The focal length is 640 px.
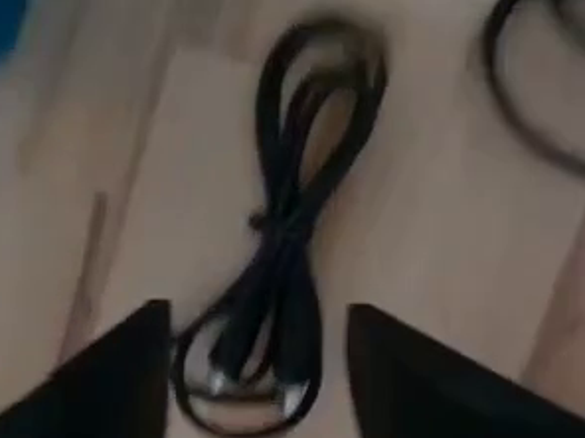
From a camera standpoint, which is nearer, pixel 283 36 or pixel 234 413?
pixel 283 36

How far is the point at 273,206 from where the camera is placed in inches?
7.72

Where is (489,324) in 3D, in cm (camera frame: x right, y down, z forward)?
(6.2, 3.4, 21.4)

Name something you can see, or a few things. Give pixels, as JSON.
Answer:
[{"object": "slim folded cable", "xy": [283, 241]}]

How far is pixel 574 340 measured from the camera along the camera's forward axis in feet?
0.710

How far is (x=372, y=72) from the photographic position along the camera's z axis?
195mm

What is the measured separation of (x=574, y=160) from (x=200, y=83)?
0.116m

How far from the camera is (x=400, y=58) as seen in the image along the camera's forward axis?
0.198 meters

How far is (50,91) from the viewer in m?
0.193

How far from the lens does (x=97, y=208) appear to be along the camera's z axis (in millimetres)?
201

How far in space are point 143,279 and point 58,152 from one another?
49 mm

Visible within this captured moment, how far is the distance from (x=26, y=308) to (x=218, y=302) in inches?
2.55

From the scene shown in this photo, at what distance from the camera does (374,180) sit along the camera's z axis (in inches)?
8.03

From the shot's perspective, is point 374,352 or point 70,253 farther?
point 70,253

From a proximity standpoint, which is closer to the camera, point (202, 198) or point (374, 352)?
point (374, 352)

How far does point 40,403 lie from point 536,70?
0.179 metres

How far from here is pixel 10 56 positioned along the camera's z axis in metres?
0.191

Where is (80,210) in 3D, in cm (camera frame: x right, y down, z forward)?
(-6.9, -0.3, 20.0)
